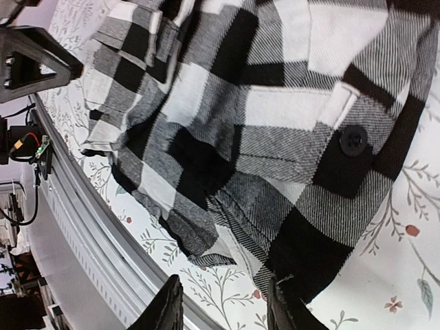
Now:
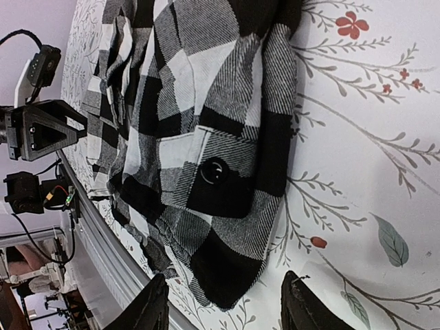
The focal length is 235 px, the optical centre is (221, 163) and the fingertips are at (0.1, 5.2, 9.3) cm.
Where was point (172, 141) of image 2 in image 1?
[273, 93]
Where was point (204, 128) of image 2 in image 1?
[350, 89]
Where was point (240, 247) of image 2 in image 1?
[339, 232]
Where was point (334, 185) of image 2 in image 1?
[438, 178]
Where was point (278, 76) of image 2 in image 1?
[426, 65]
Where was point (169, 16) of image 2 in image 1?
out of view
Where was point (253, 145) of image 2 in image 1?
[394, 123]
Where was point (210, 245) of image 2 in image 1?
[291, 229]
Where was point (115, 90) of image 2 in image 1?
[161, 19]
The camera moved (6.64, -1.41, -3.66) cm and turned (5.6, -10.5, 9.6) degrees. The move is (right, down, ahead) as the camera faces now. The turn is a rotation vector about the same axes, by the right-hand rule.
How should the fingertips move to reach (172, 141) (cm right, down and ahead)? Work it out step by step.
Same point in image 1: (273, 93)
Lens distortion: small
Without the rotation = (273, 93) rotated by (-5.6, 10.5, -9.6) degrees = (307, 103)
Parallax in x = 307 - 172 = 135 px
Pixels from centre = 307 - 221 = 86 px
Depth = (focal length * move right - pixels from centre * move ahead) / parallax = (235 * 6.64 - 86 * (-3.66)) / 135 = (1560.4 - (-314.76)) / 135 = 1875.16 / 135 = 13.9 cm
Right of the camera = (x - centre x) * depth / focal length = (172 - 221) * 13.9 / 235 = -2.9 cm
Down from the camera = (y - centre y) * depth / focal length = (141 - 163) * 13.9 / 235 = -1.3 cm
Offset = (right, down, depth) - fingertips = (-2.9, -1.3, 13.9) - (0.1, 5.2, 9.3) = (-3.0, -6.5, 4.6) cm
Between the fingers? no
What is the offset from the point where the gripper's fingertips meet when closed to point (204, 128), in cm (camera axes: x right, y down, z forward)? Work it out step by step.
Same point in image 1: (350, 89)
Lens distortion: large, but it has little effect on this depth
Without the rotation = (350, 89) rotated by (-5.6, 10.5, -9.6) degrees = (393, 80)
Parallax in x = 393 - 204 = 189 px
Pixels from centre = 393 - 221 = 172 px
Depth = (focal length * move right - pixels from centre * move ahead) / parallax = (235 * 6.64 - 172 * (-3.66)) / 189 = (1560.4 - (-629.52)) / 189 = 2189.92 / 189 = 11.6 cm
Right of the camera = (x - centre x) * depth / focal length = (204 - 221) * 11.6 / 235 = -0.8 cm
Down from the camera = (y - centre y) * depth / focal length = (128 - 163) * 11.6 / 235 = -1.7 cm
Offset = (right, down, depth) - fingertips = (-0.8, -1.7, 11.6) - (0.1, 5.2, 9.3) = (-0.9, -6.9, 2.3) cm
Between the fingers? no
